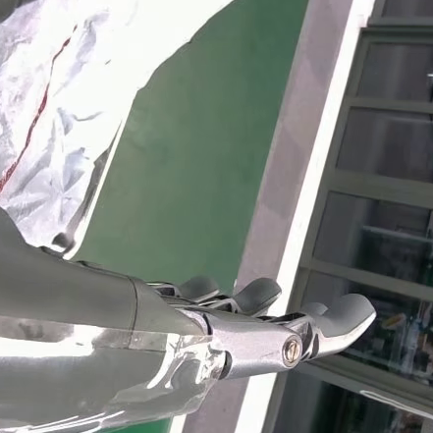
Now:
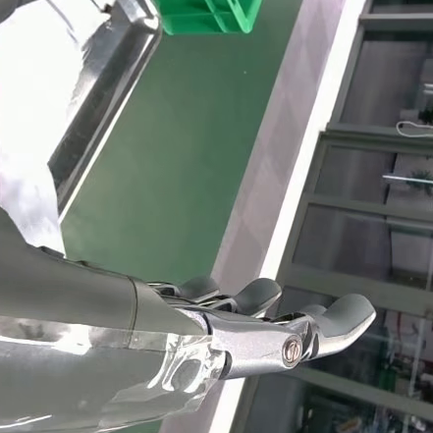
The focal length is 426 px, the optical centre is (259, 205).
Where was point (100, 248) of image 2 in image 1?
[161, 139]
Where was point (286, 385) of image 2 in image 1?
[333, 284]
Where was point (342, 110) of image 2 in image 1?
[384, 2]
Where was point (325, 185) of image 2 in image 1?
[367, 86]
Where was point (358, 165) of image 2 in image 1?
[402, 64]
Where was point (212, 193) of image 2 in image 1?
[262, 85]
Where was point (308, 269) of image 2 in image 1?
[352, 174]
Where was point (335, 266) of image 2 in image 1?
[379, 169]
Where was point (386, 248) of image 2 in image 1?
[432, 151]
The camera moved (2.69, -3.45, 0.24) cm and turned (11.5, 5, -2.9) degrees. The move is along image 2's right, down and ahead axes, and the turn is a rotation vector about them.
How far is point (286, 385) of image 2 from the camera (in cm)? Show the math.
In image 1: (333, 284)
Lens distortion: small
Corrected for the turn = (333, 284) rotated by (-11.5, -5, 2.9) degrees = (292, 379)
Parallax in x = 292 - 286 = 6 px, too small to triangulate
Depth ~ 277.8 cm
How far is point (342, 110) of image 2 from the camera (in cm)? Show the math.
In image 1: (384, 2)
Lens distortion: small
Corrected for the turn = (384, 2) rotated by (-11.5, -5, 2.9) degrees = (345, 107)
Parallax in x = 345 - 342 = 3 px, too small to triangulate
Depth ~ 344.7 cm
